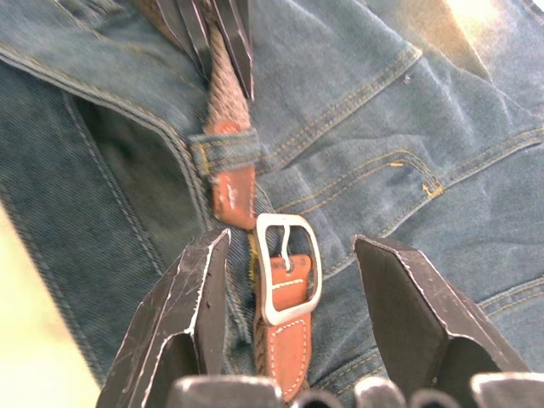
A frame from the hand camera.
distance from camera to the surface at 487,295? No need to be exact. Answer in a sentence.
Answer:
The distance from the camera to the surface at 487,295 is 20cm.
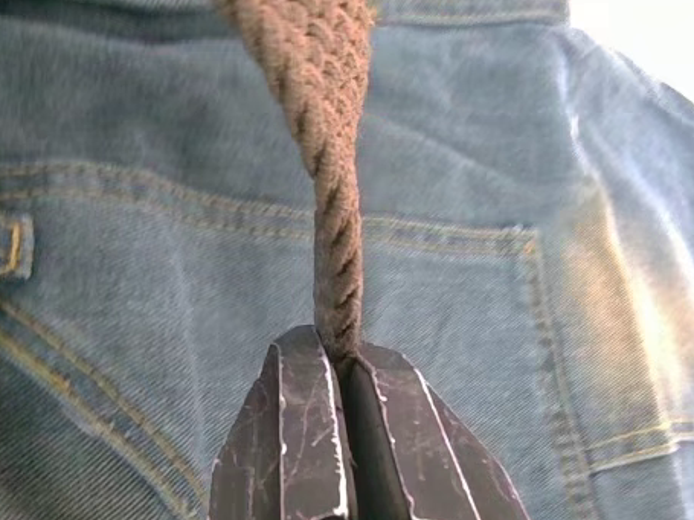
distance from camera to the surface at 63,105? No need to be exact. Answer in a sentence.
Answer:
The distance from the camera to the surface at 63,105 is 14cm.
